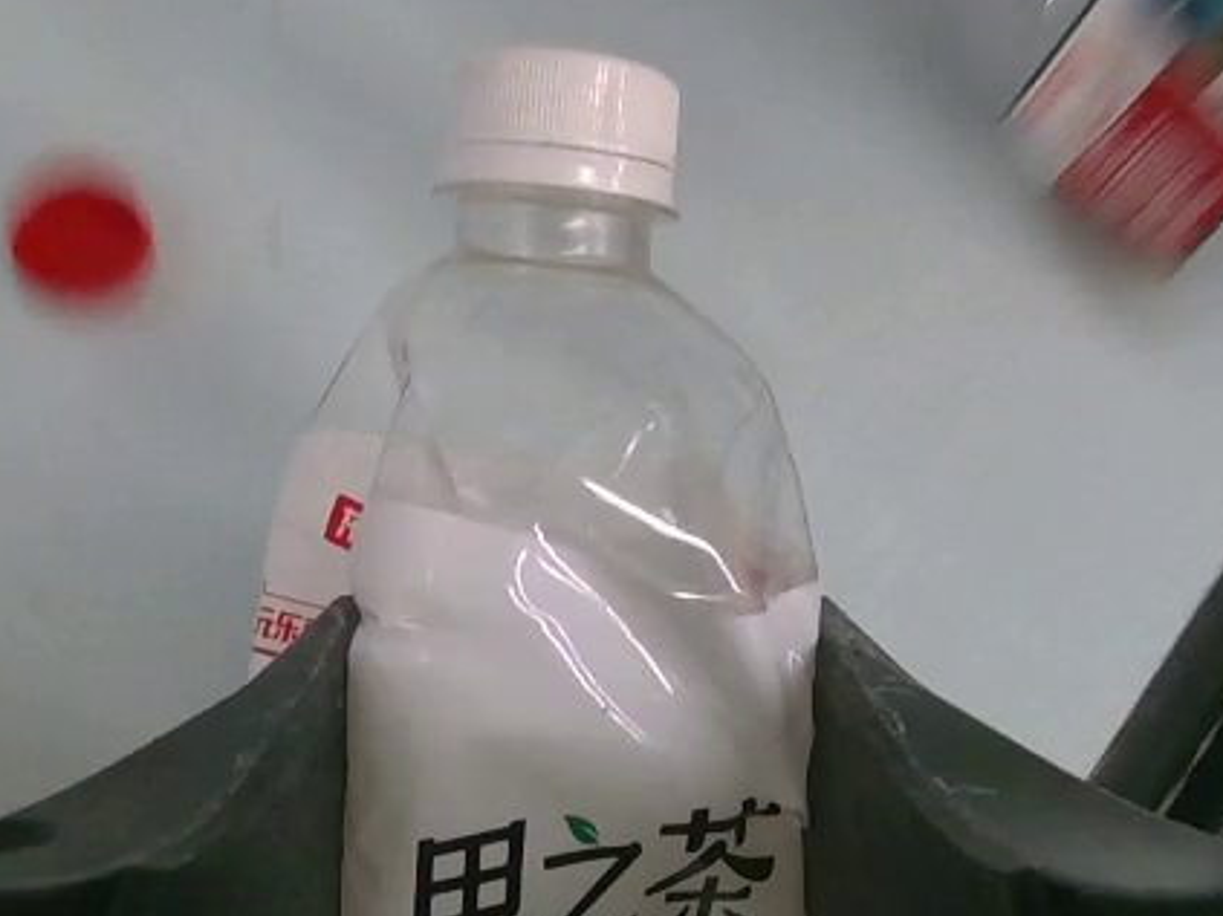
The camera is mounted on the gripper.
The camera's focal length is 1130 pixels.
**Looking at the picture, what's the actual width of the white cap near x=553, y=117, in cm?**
1.6 centimeters

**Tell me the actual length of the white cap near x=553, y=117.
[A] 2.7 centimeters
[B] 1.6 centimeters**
A

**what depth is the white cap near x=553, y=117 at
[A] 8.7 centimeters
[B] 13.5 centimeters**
B

